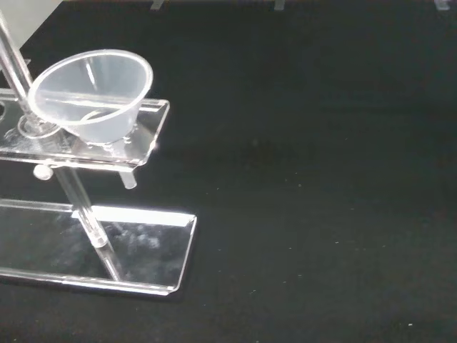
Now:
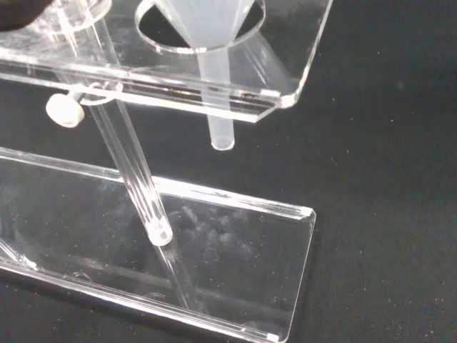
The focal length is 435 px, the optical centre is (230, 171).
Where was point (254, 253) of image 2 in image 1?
[158, 244]
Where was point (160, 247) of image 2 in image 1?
[99, 248]
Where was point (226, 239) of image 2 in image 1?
[141, 238]
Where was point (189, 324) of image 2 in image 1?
[120, 289]
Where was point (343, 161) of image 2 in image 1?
[214, 183]
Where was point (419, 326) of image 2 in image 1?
[251, 271]
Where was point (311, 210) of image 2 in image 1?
[194, 215]
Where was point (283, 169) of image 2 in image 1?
[177, 192]
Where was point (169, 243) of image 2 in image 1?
[105, 245]
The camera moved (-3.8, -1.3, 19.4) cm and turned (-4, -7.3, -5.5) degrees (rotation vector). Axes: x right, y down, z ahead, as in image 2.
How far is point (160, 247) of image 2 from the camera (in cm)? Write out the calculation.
In image 1: (99, 248)
Lens distortion: small
With the camera's turn undone = (99, 248) rotated by (4, 7.3, 5.5) degrees = (153, 205)
Parallax in y = 205 − 247 = -42 px
Pixels from centre = 205 − 171 = 34 px
Depth = (focal length × move down − pixels from centre × move ahead) / parallax = (435 × (-1.3) − 34 × 19.4) / (-42) = (-565.5 − 659.6) / (-42) = -1225.1 / (-42) = 29.2 cm
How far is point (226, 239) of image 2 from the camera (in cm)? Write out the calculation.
In image 1: (141, 238)
Lens distortion: small
With the camera's turn undone = (141, 238) rotated by (4, 7.3, 5.5) degrees = (194, 200)
Parallax in y = 200 − 239 = -39 px
Pixels from centre = 200 − 171 = 29 px
Depth = (focal length × move down − pixels from centre × move ahead) / parallax = (435 × (-1.3) − 29 × 19.4) / (-39) = (-565.5 − 562.6) / (-39) = -1128.1 / (-39) = 28.9 cm
